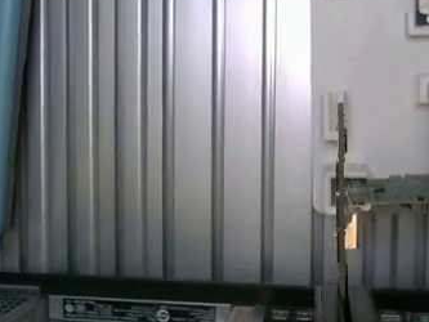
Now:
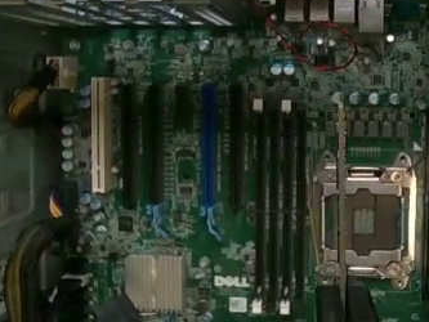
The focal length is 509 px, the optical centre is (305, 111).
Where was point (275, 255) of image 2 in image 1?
out of view
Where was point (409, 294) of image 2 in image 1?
out of view
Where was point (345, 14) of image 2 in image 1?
out of view
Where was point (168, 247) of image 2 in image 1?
out of view
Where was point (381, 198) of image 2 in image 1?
out of view
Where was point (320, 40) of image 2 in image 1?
out of view
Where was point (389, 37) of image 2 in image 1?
out of view
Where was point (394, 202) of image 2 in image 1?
out of view
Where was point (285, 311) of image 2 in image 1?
out of view
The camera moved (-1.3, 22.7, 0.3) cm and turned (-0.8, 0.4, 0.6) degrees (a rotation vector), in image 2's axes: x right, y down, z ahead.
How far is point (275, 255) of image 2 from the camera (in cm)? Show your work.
In image 1: out of view, so can't triangulate
Estimated depth ≈ 38.5 cm
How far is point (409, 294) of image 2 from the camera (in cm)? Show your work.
In image 1: out of view, so can't triangulate
Estimated depth ≈ 38.3 cm
